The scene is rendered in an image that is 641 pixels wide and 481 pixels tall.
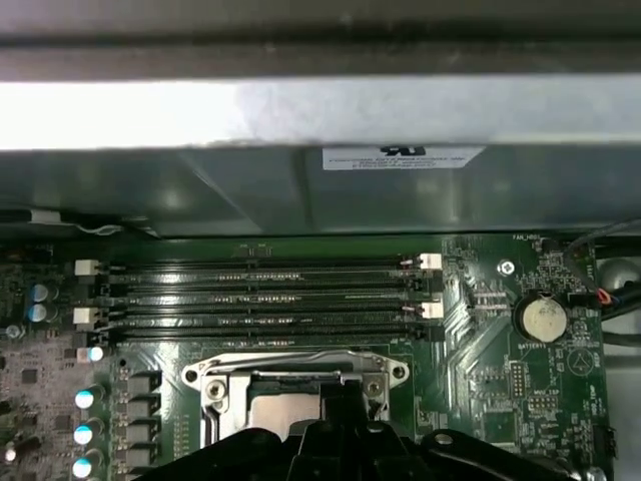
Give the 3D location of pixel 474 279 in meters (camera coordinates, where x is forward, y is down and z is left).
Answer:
(0.185, 0.016, -0.073)

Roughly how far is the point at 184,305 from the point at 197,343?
0.060ft

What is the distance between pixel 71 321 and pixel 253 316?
8.4cm

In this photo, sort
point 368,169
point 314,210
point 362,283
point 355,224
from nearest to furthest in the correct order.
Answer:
point 368,169
point 314,210
point 355,224
point 362,283

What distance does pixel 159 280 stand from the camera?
182 mm

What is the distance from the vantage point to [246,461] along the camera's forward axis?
93 mm

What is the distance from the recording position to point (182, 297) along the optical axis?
7.15 inches

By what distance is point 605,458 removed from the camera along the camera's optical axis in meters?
0.177

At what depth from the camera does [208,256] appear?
0.184 m

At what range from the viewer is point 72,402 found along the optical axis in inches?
7.02

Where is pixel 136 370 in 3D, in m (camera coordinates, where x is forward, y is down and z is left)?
(0.180, 0.057, 0.083)

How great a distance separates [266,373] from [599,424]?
0.153 m

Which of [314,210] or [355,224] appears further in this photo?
[355,224]

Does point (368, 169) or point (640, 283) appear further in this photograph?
point (640, 283)

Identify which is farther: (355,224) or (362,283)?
(362,283)

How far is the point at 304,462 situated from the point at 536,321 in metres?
0.134

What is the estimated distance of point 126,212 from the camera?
141 millimetres

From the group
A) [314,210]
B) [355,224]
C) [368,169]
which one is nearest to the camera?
[368,169]

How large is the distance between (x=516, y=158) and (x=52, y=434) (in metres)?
0.214

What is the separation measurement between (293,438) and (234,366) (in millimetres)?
78

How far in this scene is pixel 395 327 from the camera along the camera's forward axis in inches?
7.10

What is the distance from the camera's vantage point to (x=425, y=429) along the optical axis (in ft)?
0.584

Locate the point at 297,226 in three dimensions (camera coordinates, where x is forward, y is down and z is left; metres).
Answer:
(0.163, -0.007, 0.008)
